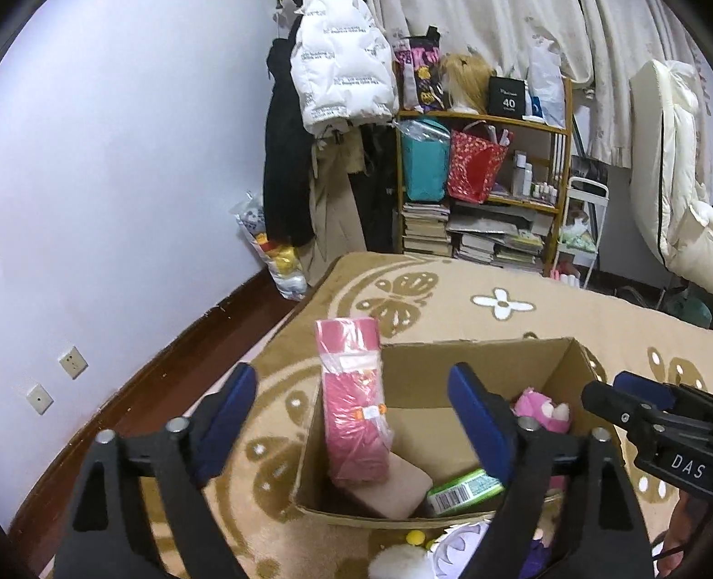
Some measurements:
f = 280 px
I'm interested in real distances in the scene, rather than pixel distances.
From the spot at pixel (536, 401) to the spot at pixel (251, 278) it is 124.2 centimetres.
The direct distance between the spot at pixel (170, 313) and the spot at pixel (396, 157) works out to 110.9 centimetres.
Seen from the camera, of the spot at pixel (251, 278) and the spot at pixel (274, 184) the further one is the spot at pixel (251, 278).
